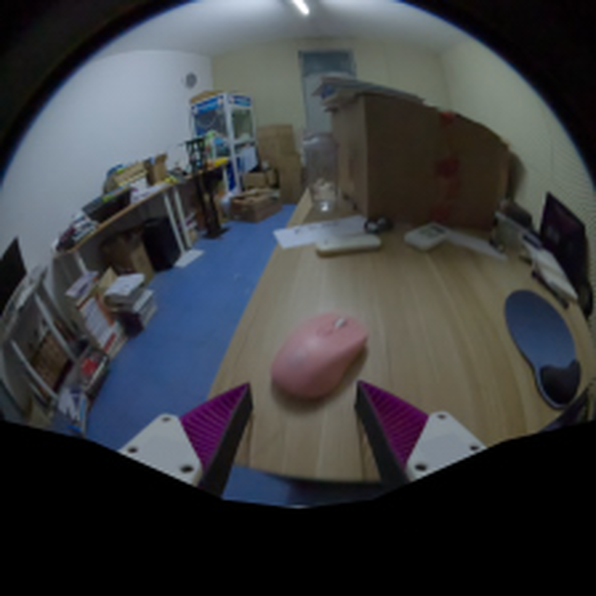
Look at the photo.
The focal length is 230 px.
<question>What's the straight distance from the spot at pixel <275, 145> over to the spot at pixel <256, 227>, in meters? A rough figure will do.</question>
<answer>approx. 1.38 m</answer>
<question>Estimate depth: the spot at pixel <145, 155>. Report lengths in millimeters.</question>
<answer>approx. 1834 mm</answer>
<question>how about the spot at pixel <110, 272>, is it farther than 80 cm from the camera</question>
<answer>yes</answer>
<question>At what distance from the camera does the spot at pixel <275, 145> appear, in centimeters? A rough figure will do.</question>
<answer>approx. 274 cm</answer>
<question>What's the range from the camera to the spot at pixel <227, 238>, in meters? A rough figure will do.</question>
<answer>approx. 2.36 m</answer>
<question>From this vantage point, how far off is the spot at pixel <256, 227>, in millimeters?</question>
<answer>approx. 2499 mm</answer>
